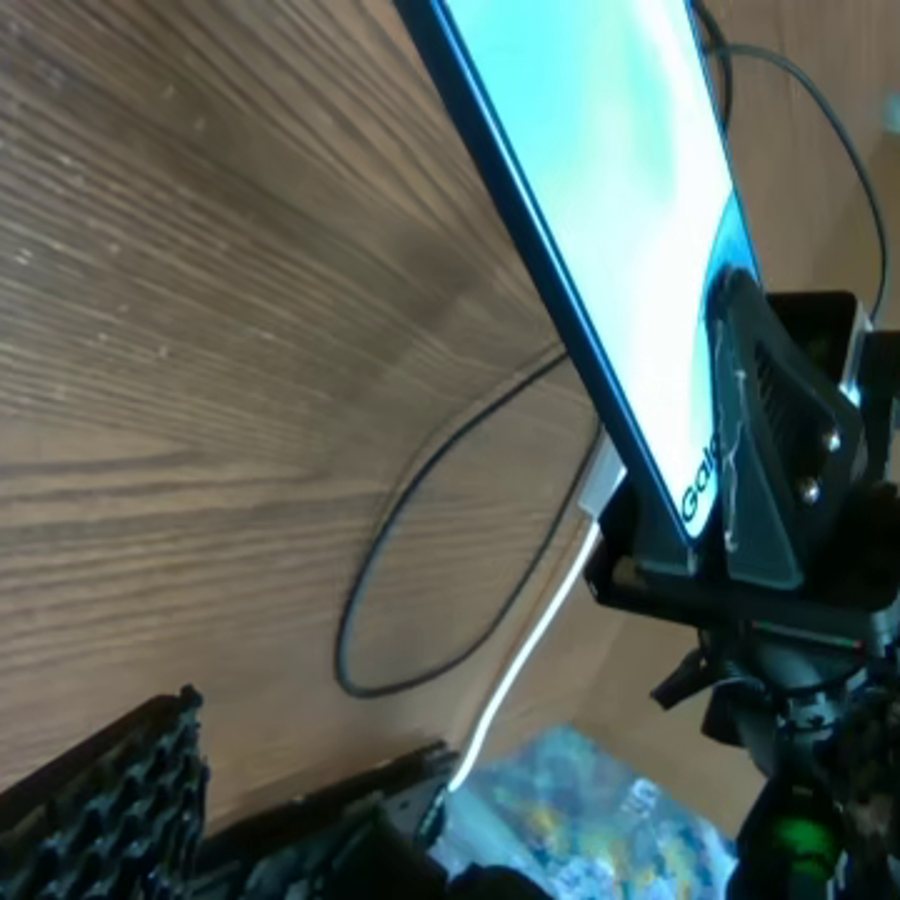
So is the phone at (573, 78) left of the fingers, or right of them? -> Right.
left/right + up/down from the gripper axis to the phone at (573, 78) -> 0.014 metres right and 0.069 metres up.
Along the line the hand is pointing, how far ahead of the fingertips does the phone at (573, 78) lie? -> 0.083 metres.
